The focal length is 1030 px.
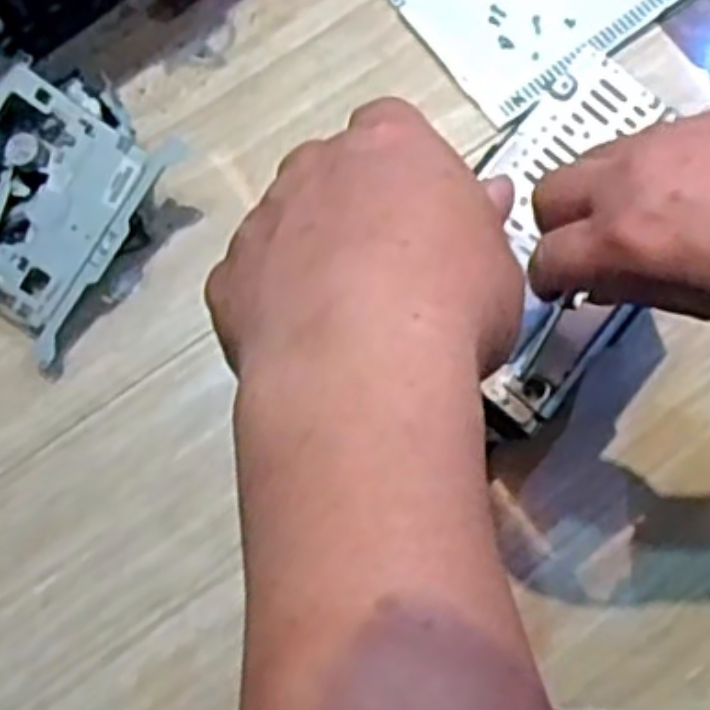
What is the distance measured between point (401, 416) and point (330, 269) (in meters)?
0.045

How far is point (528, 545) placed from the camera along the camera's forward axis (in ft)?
2.199

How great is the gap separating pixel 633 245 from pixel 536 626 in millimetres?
369

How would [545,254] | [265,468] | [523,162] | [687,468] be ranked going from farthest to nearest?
1. [687,468]
2. [523,162]
3. [545,254]
4. [265,468]

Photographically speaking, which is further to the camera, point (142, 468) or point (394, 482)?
point (142, 468)

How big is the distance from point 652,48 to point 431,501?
2.044 ft

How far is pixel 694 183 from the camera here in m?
0.353

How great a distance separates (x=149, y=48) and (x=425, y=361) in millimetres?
620

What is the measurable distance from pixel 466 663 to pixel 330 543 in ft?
0.113

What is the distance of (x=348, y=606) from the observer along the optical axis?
198 mm

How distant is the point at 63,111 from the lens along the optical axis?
697mm

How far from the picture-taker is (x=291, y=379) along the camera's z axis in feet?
0.744

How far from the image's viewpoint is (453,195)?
0.266 metres

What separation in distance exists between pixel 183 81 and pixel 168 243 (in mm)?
127

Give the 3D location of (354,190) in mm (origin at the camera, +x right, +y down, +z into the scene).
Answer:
(0, -43, 267)

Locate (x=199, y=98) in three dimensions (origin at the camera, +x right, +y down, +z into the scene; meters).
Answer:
(-0.115, -0.189, 0.759)

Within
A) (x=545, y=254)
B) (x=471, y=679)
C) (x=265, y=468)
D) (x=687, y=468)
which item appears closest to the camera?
(x=471, y=679)

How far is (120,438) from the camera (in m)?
0.704

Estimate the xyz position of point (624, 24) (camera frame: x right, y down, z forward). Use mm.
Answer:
(197, -242, 748)

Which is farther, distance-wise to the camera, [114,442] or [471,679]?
[114,442]

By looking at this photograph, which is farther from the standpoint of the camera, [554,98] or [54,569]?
[54,569]

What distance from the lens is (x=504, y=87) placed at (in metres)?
0.738

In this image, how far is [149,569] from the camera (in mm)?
687
